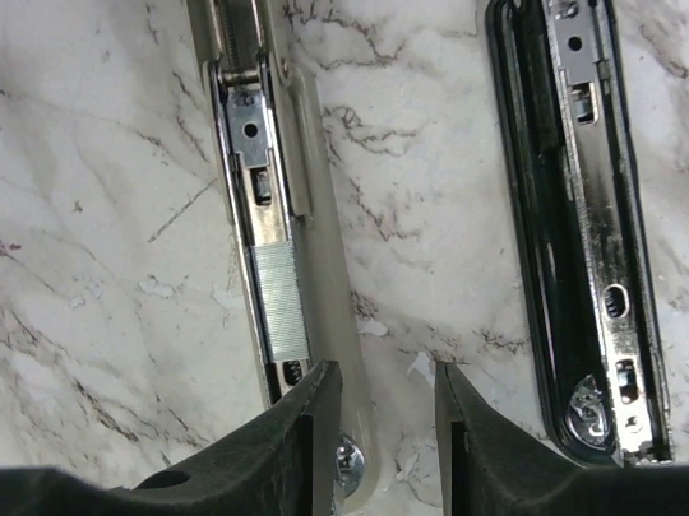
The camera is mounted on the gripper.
How far are the fingers' ends from the metal channel near <248, 135>?
A. 172 mm B. 253 mm C. 116 mm D. 79 mm
D.
